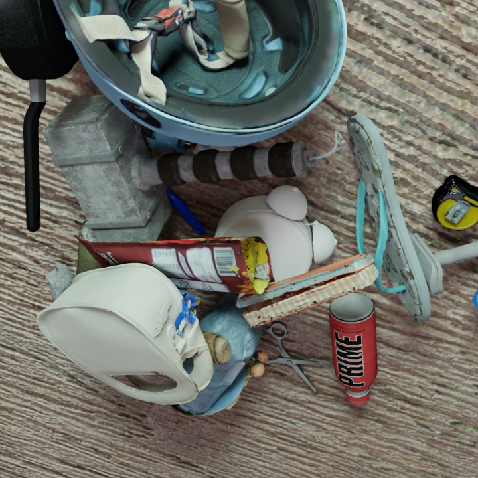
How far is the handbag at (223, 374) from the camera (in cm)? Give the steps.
Edge pixels: (233, 294), (198, 415)
True size ≈ 18.0 cm
Size in pixels = √((233 - 198)² + (415 - 294)²) = 126 px
Focal length ≈ 610 px
Distance from the camera = focal length · true size / size in pixels = 610 · 18.0 / 126 = 87.1 cm
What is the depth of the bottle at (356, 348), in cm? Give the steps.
Edge pixels: (350, 294), (359, 404)
True size ≈ 15.7 cm
Size in pixels = √((359 - 350)² + (404 - 294)²) = 110 px
Distance from the camera = focal length · true size / size in pixels = 610 · 15.7 / 110 = 87.1 cm
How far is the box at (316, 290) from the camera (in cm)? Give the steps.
Edge pixels: (242, 313), (374, 265)
True size ≈ 16.6 cm
Size in pixels = √((374 - 242)² + (313 - 265)²) = 140 px
Distance from the camera = focal length · true size / size in pixels = 610 · 16.6 / 140 = 72.3 cm
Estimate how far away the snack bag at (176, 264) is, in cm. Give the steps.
Edge pixels: (100, 265), (270, 266)
True size ≈ 20.2 cm
Size in pixels = √((270 - 100)² + (266 - 265)²) = 170 px
Distance from the camera = focal length · true size / size in pixels = 610 · 20.2 / 170 = 72.5 cm
